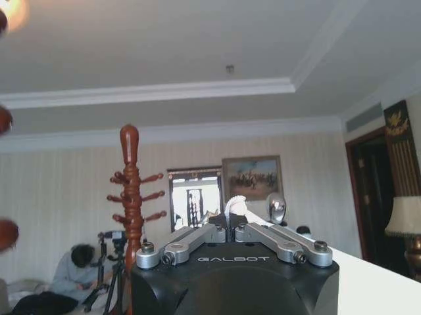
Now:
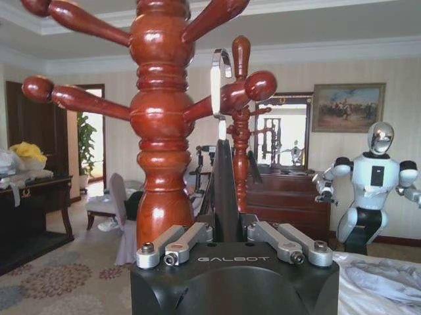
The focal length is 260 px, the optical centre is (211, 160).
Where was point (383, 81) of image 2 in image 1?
[277, 154]
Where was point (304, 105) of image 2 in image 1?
[215, 178]
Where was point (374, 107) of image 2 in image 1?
[275, 177]
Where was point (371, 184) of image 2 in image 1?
hidden
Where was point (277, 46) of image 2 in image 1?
[185, 126]
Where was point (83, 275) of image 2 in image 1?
out of view
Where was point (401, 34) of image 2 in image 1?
[283, 117]
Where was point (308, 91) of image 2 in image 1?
[217, 165]
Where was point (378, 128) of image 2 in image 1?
[272, 199]
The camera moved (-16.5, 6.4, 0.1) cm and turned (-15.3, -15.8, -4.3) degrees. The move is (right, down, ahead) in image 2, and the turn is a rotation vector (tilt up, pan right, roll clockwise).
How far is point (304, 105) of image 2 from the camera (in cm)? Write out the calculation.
In image 1: (215, 178)
Lens distortion: small
Corrected for the turn = (215, 178) rotated by (15.3, 15.8, 4.3) degrees = (291, 110)
Disparity in x = 291 - 304 = -13 px
Pixels from centre = 291 - 211 = 80 px
Depth = (focal length * move right - pixels from centre * move ahead) / disparity = (260 * (-16.5) - 80 * 0.1) / (-13) = (-4290 - 8) / (-13) = -4298 / (-13) = 330.6 cm
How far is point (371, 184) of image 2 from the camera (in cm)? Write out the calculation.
In image 1: hidden, so can't triangulate
Depth: about 177.3 cm
